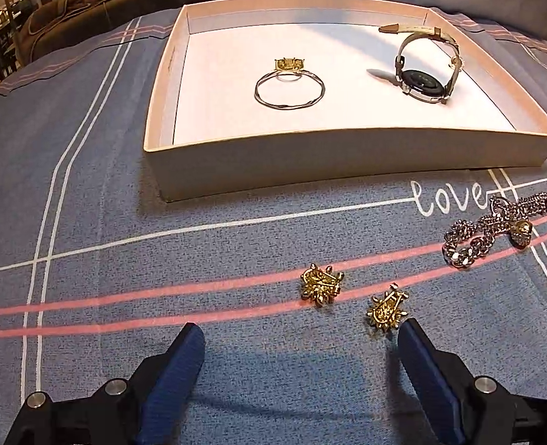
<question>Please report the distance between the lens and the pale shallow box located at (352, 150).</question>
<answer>15.1 cm</answer>
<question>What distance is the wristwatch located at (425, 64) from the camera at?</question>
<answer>25.4 cm</answer>
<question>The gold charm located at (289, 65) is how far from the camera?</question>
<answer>22.3 cm</answer>
